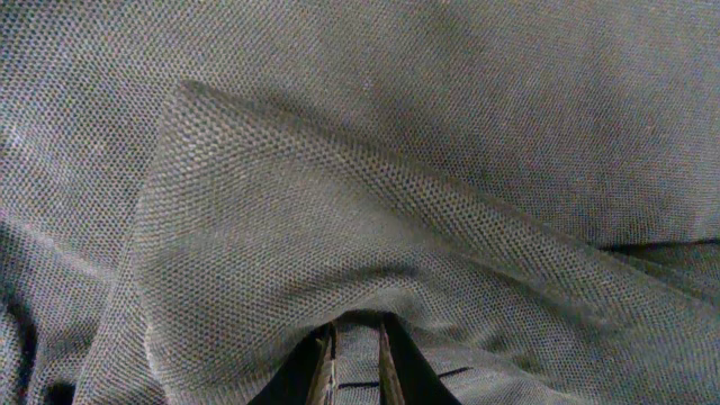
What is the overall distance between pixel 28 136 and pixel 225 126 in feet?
0.168

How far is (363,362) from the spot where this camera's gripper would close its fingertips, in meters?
0.018

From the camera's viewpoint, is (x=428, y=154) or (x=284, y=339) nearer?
(x=284, y=339)

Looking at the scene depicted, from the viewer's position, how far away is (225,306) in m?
0.074

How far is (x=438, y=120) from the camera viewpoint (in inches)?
3.83

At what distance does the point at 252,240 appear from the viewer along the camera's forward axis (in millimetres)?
75

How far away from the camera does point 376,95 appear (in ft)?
0.302

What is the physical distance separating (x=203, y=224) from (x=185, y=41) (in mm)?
42

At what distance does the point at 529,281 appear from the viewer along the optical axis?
8.9 cm

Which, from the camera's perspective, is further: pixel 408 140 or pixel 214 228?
pixel 408 140

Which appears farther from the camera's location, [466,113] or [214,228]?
[466,113]

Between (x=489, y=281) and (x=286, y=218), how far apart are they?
0.176 feet

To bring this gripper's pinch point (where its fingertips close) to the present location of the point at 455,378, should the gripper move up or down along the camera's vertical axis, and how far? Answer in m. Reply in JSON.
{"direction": "down", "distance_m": 0.025}

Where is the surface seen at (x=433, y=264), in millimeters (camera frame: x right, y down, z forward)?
(17, 15, 87)

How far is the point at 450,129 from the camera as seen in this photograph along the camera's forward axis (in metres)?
0.099

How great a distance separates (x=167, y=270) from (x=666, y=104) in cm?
14.3

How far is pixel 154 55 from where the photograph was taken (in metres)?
0.080

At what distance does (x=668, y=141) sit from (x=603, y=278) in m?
0.059

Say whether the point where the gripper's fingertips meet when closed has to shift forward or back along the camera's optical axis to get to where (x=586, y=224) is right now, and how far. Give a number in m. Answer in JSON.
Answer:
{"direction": "forward", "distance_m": 0.023}

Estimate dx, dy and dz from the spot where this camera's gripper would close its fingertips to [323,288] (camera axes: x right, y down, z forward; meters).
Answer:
(-0.007, -0.015, -0.014)

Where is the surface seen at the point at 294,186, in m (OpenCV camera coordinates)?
(-0.013, -0.003, 0.072)

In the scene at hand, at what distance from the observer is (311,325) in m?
0.081

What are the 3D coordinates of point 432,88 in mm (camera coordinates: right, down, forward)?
(18, -30, 94)

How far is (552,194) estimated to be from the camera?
11.2cm

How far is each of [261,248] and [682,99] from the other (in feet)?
0.428
